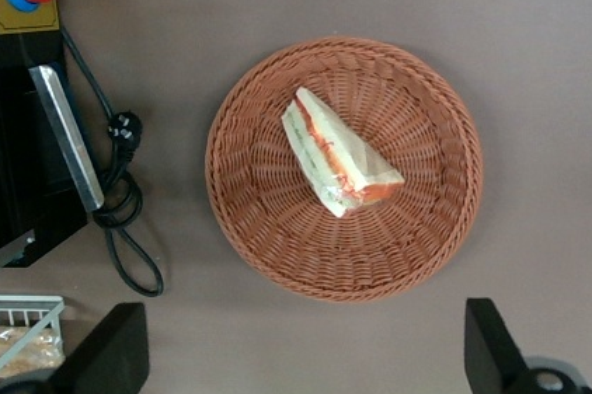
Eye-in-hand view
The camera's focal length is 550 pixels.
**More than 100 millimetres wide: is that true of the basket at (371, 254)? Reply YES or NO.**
YES

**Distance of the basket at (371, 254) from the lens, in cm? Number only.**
64

